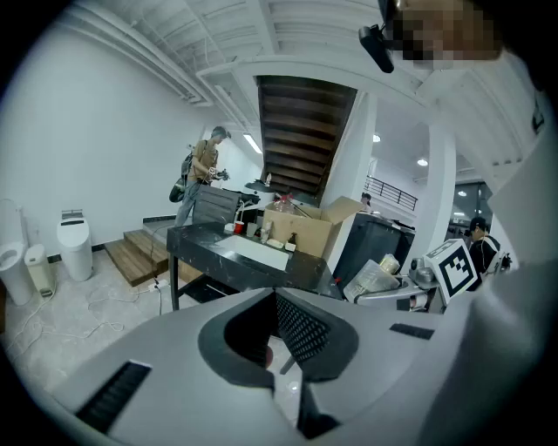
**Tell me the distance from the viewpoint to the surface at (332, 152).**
1981 millimetres

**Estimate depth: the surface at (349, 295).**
193 millimetres

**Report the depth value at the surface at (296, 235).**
1005 millimetres

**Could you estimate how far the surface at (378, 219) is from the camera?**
1106 millimetres

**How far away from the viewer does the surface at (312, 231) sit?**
973 millimetres

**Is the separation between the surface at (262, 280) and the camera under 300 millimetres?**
no

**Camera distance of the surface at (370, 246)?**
1164 millimetres

